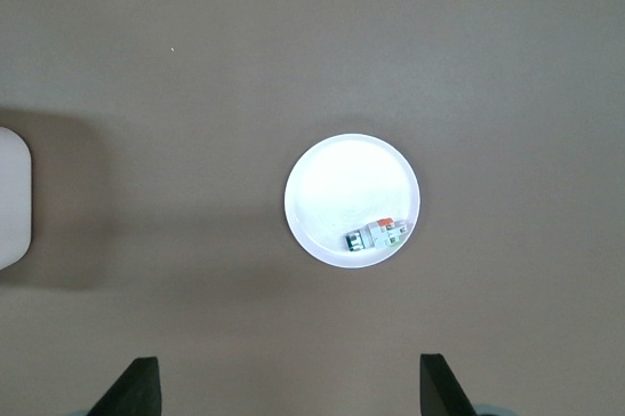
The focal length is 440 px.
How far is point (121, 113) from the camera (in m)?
0.613
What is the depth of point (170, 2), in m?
0.592
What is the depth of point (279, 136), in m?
0.613
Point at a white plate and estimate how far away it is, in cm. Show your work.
Pixel: (353, 181)
Opposite edges: (324, 260), (380, 140)
Apparent size = √((380 − 324)² + (260 − 140)²) = 132 px
Real size ≈ 18.3 cm
Depth = focal length × real size / apparent size = 440 × 18.3 / 132 = 61.0 cm
